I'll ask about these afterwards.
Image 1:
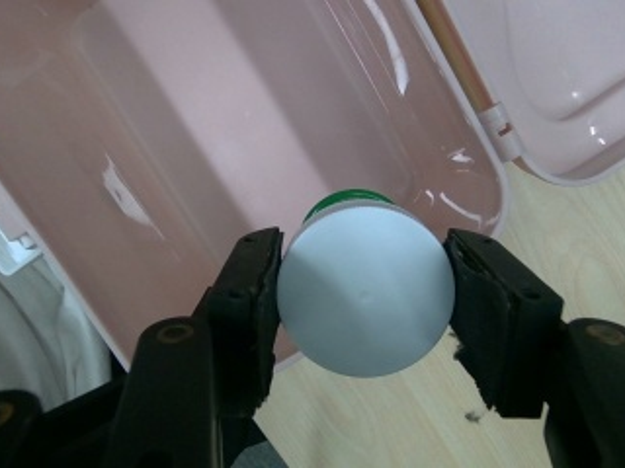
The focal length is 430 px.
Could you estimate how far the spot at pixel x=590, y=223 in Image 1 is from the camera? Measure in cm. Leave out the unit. 27.5
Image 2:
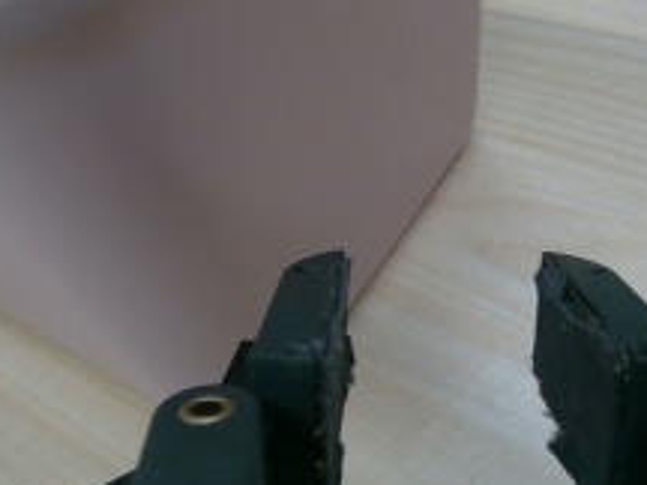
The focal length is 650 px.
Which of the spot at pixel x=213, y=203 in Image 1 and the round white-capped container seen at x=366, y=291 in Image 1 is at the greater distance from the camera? spot at pixel x=213, y=203 in Image 1
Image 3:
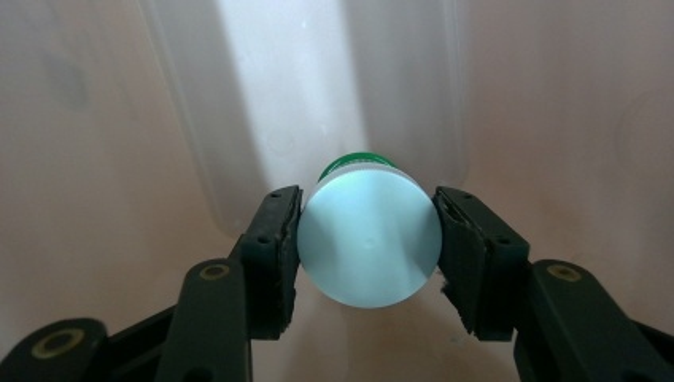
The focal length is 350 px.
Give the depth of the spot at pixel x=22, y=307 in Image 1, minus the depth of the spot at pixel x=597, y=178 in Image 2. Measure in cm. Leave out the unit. 9.4
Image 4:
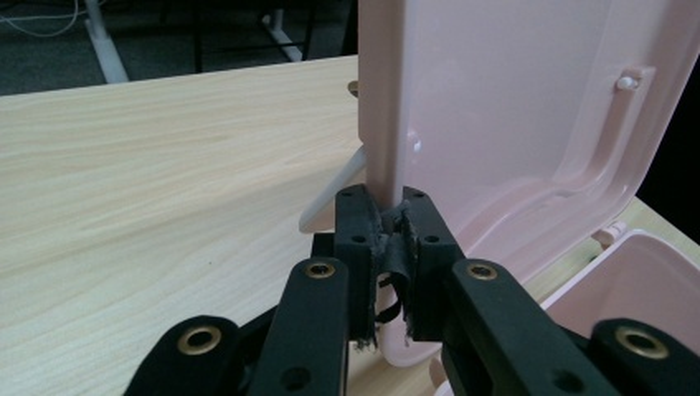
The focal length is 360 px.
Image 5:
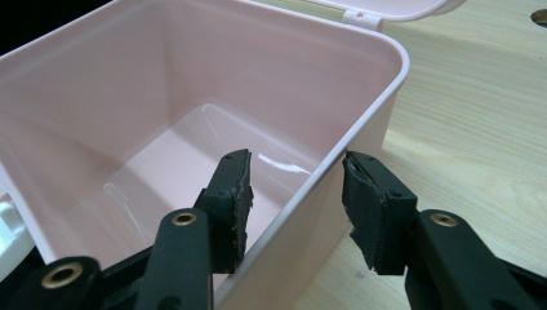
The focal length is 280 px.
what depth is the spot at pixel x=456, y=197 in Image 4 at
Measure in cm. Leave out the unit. 18.3
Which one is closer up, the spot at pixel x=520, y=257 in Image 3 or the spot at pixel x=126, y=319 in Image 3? spot at pixel x=520, y=257 in Image 3
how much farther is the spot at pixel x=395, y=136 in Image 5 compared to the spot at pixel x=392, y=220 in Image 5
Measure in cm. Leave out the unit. 18.4
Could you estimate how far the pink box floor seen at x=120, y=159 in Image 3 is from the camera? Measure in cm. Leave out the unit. 17.8
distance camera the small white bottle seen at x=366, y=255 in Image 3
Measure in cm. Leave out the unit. 8.8
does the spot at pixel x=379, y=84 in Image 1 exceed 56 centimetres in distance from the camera No
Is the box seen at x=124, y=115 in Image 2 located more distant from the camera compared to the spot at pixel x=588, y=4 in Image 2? No
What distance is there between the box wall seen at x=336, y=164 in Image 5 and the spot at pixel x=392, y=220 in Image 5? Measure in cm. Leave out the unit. 3.0
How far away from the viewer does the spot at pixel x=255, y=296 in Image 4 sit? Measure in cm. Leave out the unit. 26.7
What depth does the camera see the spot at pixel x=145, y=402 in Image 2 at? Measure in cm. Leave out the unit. 18.5
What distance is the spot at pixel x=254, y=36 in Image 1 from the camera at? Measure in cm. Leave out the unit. 25.8
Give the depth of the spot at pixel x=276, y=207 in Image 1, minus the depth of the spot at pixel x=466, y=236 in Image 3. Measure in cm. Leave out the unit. 20.0
